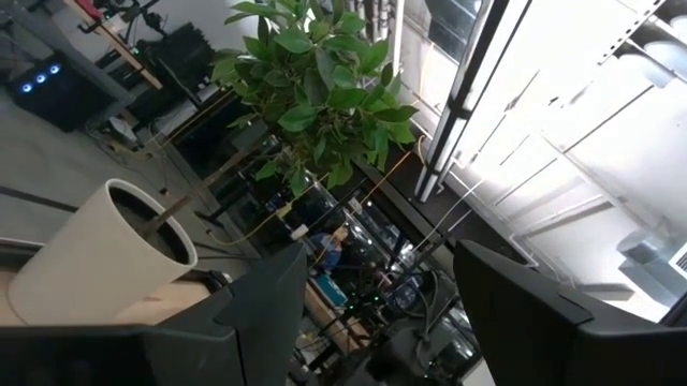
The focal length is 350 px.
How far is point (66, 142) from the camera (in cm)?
296.4
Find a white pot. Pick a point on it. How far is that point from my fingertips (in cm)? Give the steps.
Where the fingertips would meet: at (379, 257), depth ≈ 11.0 cm
White pot: at (97, 269), depth ≈ 34.3 cm
Ahead = object depth - fingertip depth = 34.3 - 11.0 = 23.3 cm
Right of the fingertips ≈ -25.9 cm
Down from the fingertips ≈ 5.4 cm
Total distance = √(ahead² + right² + down²) = √(23.3² + (-25.9)² + 5.4²) = 35.3 cm
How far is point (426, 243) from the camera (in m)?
4.876
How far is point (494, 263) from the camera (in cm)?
8.6
